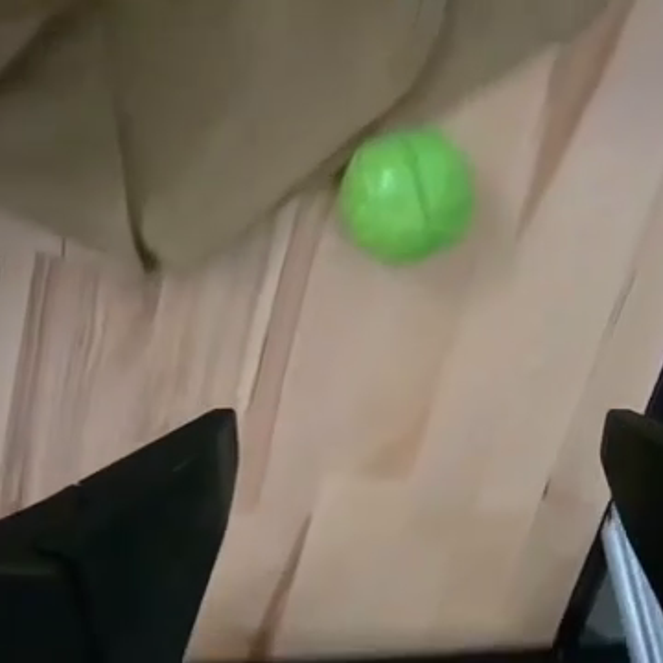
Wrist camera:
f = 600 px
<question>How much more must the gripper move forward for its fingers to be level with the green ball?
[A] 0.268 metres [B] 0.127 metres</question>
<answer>B</answer>
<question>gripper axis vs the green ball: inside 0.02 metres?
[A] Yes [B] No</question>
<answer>B</answer>
